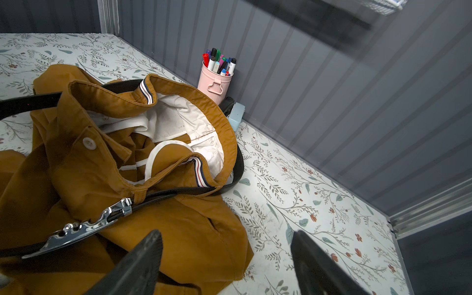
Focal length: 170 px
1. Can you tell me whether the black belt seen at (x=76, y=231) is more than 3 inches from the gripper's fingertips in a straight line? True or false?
true
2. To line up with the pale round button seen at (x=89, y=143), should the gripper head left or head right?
left
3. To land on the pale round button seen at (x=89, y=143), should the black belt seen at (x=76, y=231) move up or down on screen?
up
